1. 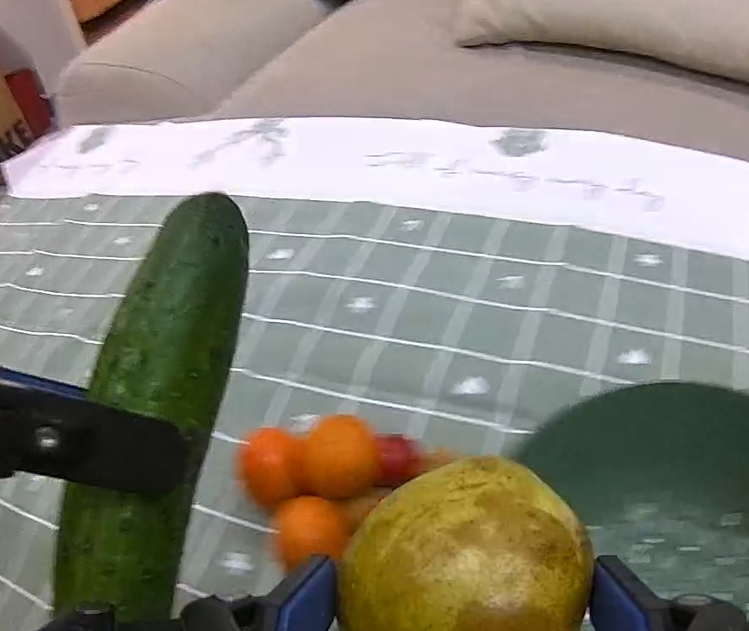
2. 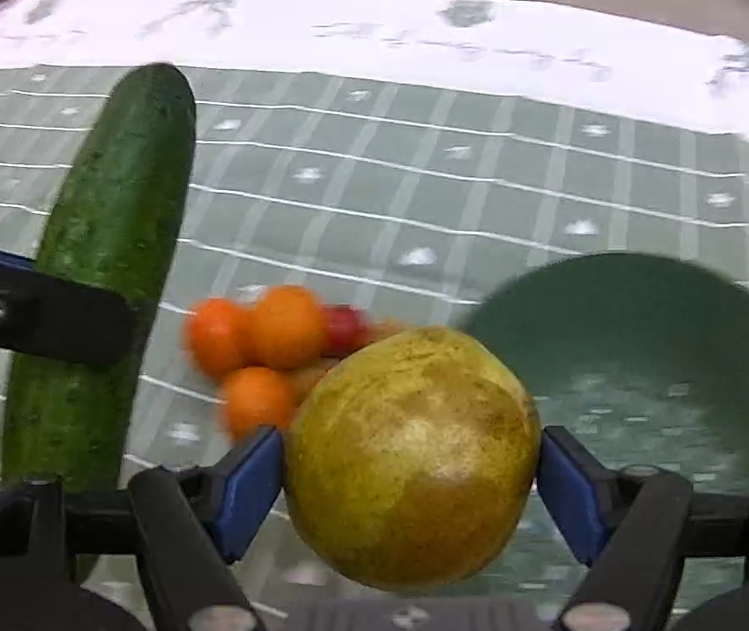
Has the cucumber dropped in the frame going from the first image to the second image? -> No.
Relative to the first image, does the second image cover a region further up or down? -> Down.
